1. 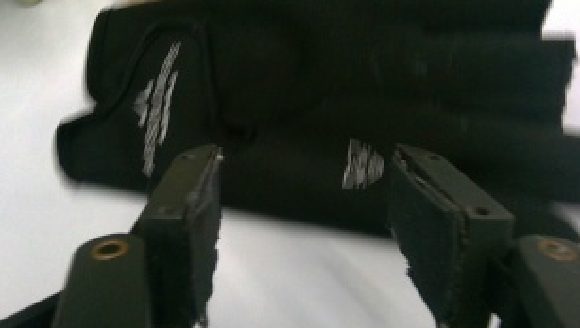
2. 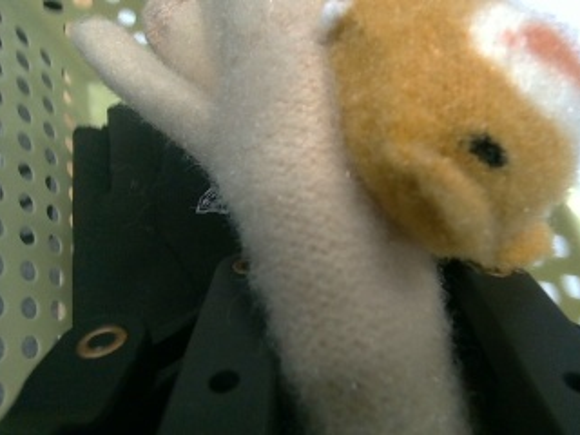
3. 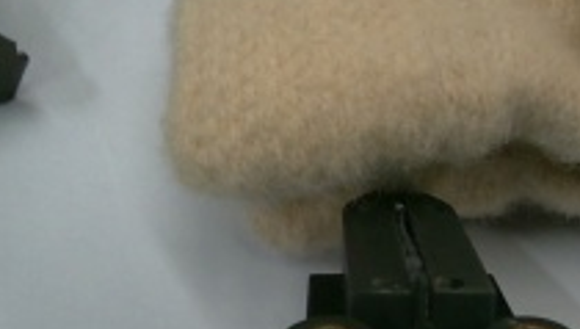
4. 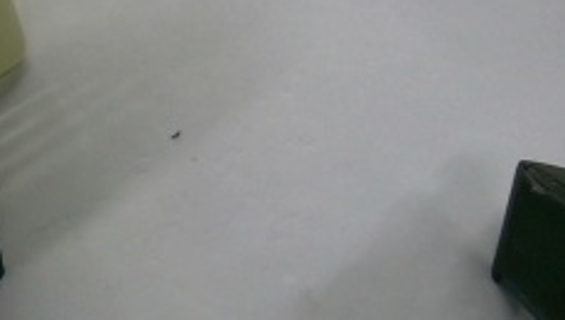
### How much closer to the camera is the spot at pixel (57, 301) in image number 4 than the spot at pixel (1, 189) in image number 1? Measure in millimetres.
85 millimeters

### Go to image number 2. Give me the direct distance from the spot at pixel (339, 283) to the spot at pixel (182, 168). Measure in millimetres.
about 146 millimeters

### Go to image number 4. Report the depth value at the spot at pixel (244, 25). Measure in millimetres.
about 123 millimeters

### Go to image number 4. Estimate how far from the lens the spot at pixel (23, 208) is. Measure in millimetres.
about 96 millimeters

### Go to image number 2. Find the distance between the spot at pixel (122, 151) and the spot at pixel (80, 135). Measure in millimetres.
about 28 millimeters

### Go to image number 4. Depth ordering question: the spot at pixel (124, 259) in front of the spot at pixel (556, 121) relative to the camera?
yes

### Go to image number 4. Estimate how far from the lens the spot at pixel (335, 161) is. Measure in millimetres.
about 109 millimeters

